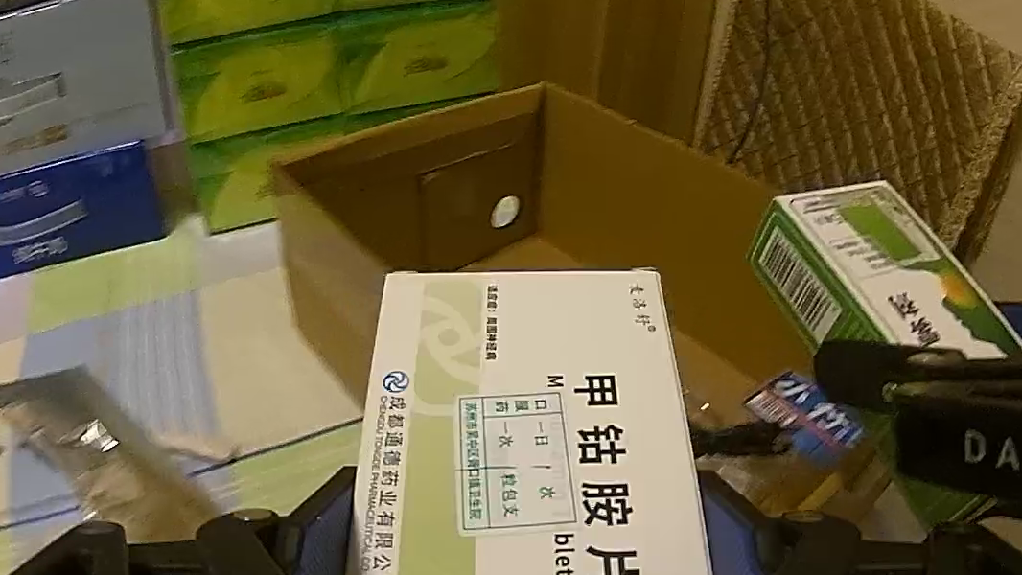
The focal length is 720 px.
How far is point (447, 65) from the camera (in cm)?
54.6
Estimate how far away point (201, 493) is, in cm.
34.2
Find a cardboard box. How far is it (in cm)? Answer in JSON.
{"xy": [441, 196], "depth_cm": 47.2}
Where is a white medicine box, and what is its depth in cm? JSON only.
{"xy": [537, 465], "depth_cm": 13.8}
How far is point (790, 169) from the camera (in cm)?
83.8
